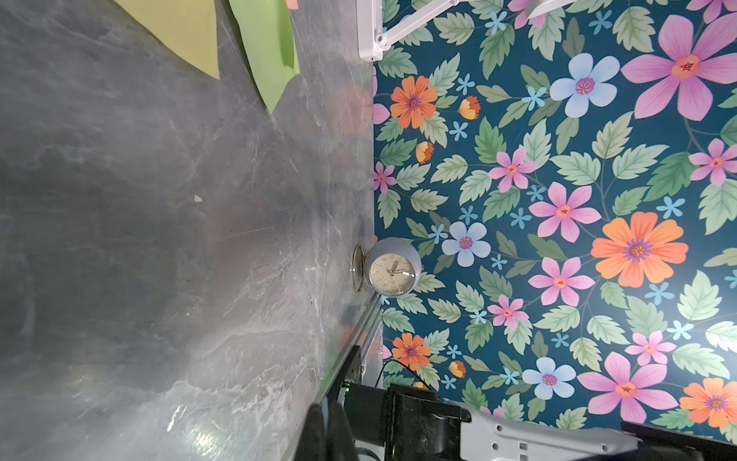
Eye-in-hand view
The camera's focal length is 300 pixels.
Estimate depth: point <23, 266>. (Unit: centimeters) 8.6 cm
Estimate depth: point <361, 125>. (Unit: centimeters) 49.3 cm
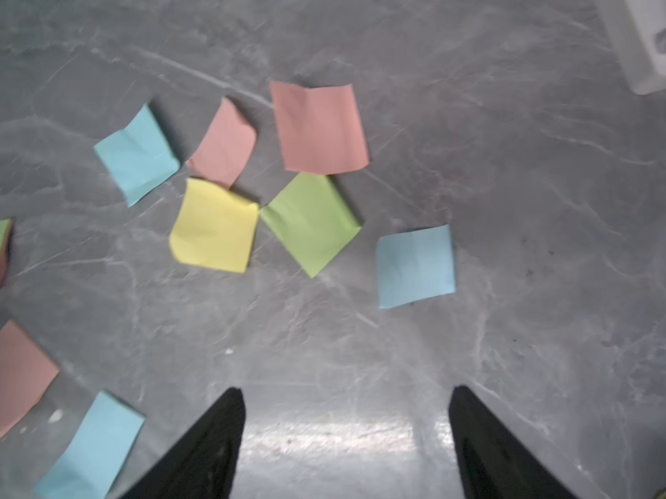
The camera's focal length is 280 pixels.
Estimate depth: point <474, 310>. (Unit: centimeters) 21.8 cm
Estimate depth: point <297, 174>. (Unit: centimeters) 25.3 cm
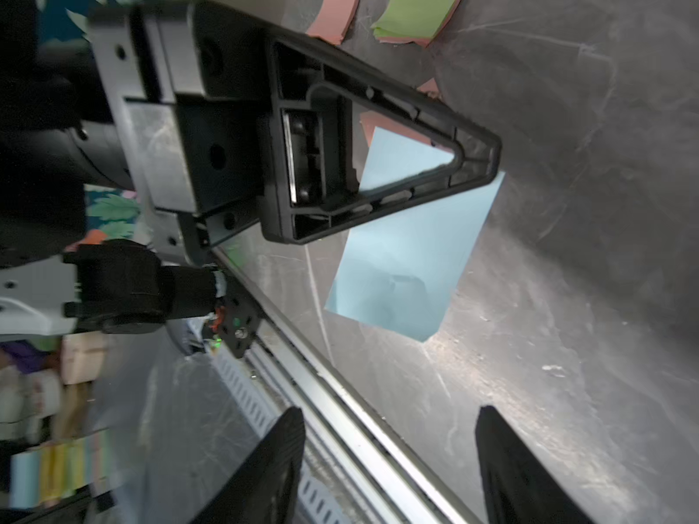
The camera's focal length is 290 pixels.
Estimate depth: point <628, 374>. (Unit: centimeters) 16.7 cm
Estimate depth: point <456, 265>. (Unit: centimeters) 11.3 cm
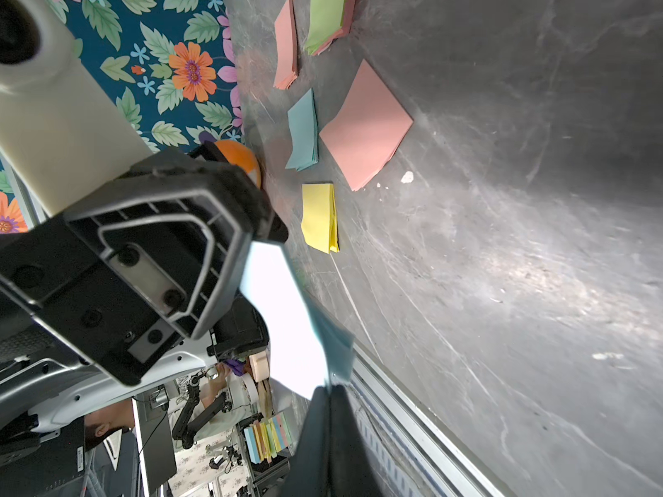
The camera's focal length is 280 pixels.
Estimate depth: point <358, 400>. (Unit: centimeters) 36.6 cm
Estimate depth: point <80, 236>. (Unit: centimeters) 10.1 cm
